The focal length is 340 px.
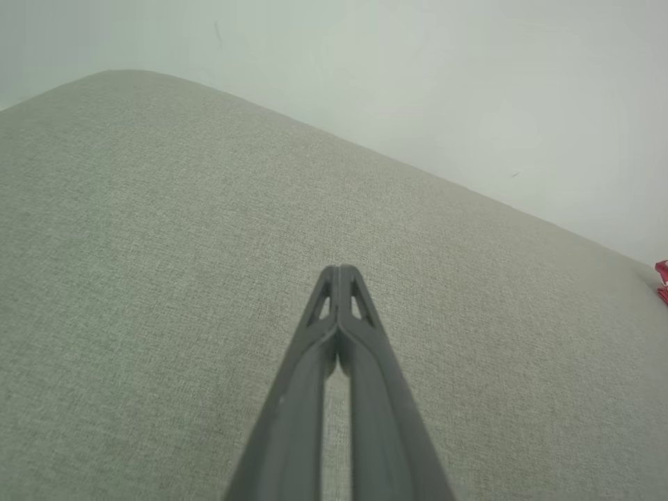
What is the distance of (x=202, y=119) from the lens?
34.7 centimetres

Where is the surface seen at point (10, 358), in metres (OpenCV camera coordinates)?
(-0.154, 0.052, 0.155)

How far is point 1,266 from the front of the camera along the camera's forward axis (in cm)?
17.9

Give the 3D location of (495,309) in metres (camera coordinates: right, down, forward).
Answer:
(0.133, 0.049, 0.279)

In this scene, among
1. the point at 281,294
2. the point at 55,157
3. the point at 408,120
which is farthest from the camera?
the point at 408,120

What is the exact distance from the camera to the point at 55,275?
18.5 centimetres

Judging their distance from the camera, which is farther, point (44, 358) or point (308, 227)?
point (308, 227)

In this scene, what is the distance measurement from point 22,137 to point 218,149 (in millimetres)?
152

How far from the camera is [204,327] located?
0.193 m

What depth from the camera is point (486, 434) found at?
0.208 meters

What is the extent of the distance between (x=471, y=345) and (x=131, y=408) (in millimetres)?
214

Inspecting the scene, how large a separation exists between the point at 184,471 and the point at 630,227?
0.869 m

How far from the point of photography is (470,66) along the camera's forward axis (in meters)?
0.524

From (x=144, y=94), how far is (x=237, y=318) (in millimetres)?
300

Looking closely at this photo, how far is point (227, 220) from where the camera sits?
24.9 cm

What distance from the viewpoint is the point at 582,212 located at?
2.191 ft

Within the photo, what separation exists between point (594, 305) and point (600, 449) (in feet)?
0.529

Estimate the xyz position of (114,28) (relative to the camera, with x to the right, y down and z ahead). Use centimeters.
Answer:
(-36.8, -37.2, 53.7)

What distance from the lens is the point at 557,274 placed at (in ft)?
1.187

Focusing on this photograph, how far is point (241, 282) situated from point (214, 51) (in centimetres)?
50.1

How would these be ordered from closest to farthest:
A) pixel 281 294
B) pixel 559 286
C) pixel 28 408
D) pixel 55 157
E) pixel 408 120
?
pixel 28 408 < pixel 281 294 < pixel 55 157 < pixel 559 286 < pixel 408 120

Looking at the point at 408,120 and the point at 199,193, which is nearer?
the point at 199,193

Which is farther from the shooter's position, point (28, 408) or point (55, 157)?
point (55, 157)
